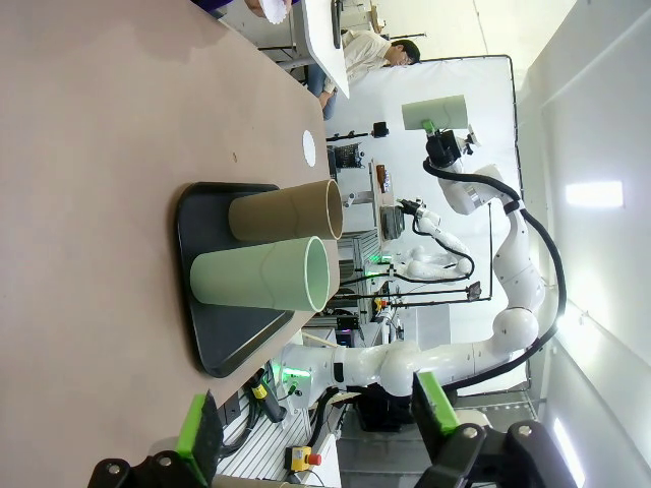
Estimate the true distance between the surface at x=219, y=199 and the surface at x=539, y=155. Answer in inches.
approx. 155.9 inches
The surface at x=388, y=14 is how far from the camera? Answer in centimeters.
approx. 328.8 centimeters
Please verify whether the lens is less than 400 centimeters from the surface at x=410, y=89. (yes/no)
yes
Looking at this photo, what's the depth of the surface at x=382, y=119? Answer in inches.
approx. 130.5 inches
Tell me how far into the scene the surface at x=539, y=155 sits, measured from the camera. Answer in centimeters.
approx. 340.8 centimeters
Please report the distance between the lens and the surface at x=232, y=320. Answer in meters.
approx. 0.542 meters
